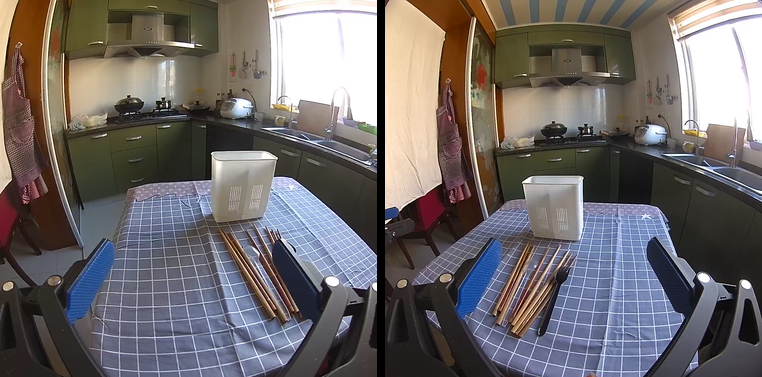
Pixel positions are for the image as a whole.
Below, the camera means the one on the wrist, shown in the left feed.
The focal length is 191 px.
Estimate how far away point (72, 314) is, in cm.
5.6
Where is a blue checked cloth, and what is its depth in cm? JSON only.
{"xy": [169, 264], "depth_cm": 33.6}
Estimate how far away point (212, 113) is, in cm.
209.6
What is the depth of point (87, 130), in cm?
148.7
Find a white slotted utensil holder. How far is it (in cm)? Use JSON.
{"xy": [242, 186], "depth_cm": 41.0}
